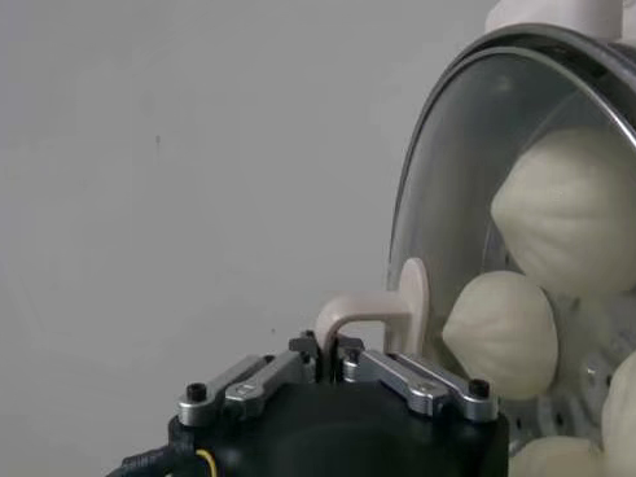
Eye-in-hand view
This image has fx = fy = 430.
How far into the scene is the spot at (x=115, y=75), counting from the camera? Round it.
approximately 48 cm
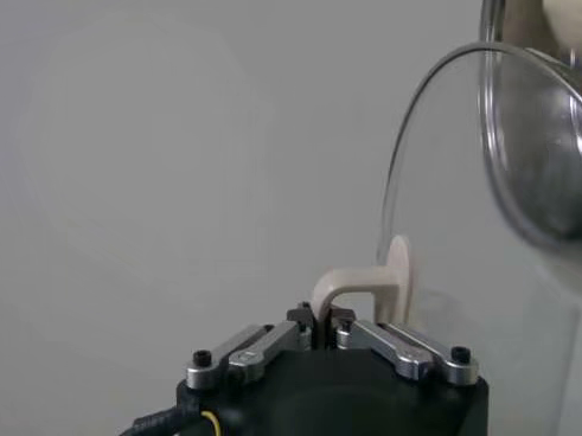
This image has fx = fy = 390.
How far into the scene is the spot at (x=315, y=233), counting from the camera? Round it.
approximately 59 cm
